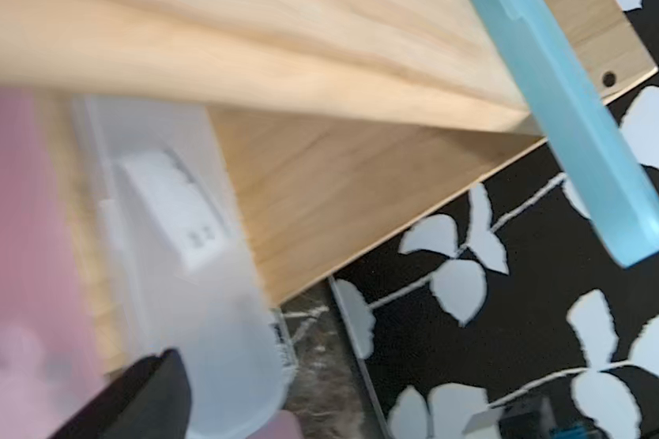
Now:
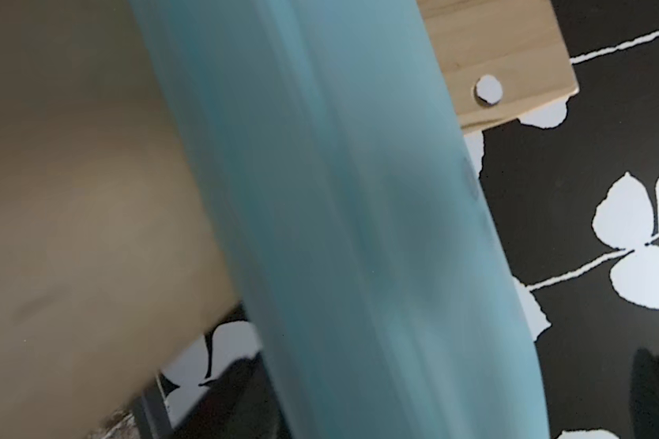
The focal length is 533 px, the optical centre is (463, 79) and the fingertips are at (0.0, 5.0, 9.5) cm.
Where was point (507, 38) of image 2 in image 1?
[614, 49]
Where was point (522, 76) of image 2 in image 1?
[626, 66]
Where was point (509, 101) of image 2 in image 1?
[620, 81]
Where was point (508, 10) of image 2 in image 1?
[612, 35]
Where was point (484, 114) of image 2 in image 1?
[609, 90]
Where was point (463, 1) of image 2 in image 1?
[587, 37]
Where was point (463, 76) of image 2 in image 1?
[593, 73]
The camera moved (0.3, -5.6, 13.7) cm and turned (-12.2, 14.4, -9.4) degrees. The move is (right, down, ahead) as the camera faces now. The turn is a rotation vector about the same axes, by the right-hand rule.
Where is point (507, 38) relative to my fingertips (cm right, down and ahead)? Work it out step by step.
In image 1: (614, 49)
Lens distortion: small
With the camera's turn undone = (614, 49) rotated by (12.2, -14.4, 9.4) degrees = (491, -50)
Shift in y = -50 - 38 = -88 px
Pixels from centre = -50 - 79 = -129 px
Depth = (focal length · move down - pixels from centre · move ahead) / shift = (533 · (-5.6) - (-129) · 13.7) / (-88) = (-2984.8 - (-1767.3)) / (-88) = -1217.5 / (-88) = 13.8 cm
Right of the camera = (x - centre x) · depth / focal length = (507 - 463) · 13.8 / 533 = 1.1 cm
Down from the camera = (y - centre y) · depth / focal length = (38 - 79) · 13.8 / 533 = -1.1 cm
Offset = (right, down, depth) - fingertips = (1.1, -1.1, 13.8) - (0.0, 5.0, 9.5) = (1.1, -6.1, 4.3) cm
Is that point where the fingertips would close? no
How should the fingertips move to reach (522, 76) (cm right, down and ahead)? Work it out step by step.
In image 1: (626, 66)
Lens distortion: small
With the camera's turn undone = (626, 66) rotated by (12.2, -14.4, 9.4) degrees = (499, -31)
Shift in y = -31 - 76 = -107 px
Pixels from centre = -31 - 79 = -110 px
Depth = (focal length · move down - pixels from centre · move ahead) / shift = (533 · (-5.6) - (-110) · 13.7) / (-107) = (-2984.8 - (-1507)) / (-107) = -1477.8 / (-107) = 13.8 cm
Right of the camera = (x - centre x) · depth / focal length = (522 - 463) · 13.8 / 533 = 1.5 cm
Down from the camera = (y - centre y) · depth / focal length = (76 - 79) · 13.8 / 533 = -0.1 cm
Offset = (right, down, depth) - fingertips = (1.5, -0.1, 13.8) - (0.0, 5.0, 9.5) = (1.5, -5.1, 4.3) cm
Is that point where the fingertips would close? no
